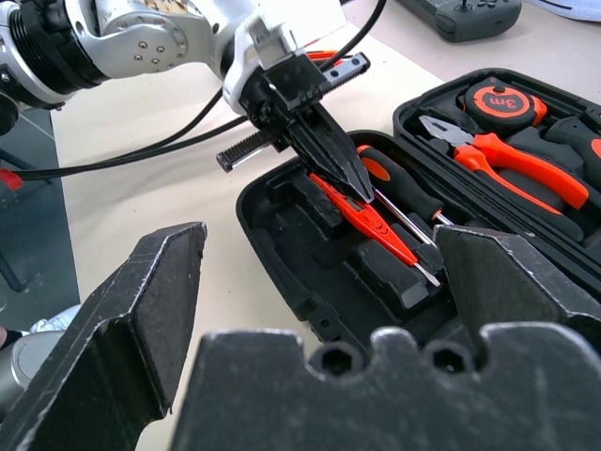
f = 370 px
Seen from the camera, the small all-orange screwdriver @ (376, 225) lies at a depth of 244 millimeters.
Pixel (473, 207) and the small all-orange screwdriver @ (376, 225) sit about 66 millimeters from each other.
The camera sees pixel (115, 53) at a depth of 236 millimeters.
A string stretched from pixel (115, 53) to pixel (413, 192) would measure 218 millimeters.
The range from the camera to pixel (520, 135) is 284 millimeters.
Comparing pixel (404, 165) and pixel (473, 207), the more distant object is pixel (404, 165).
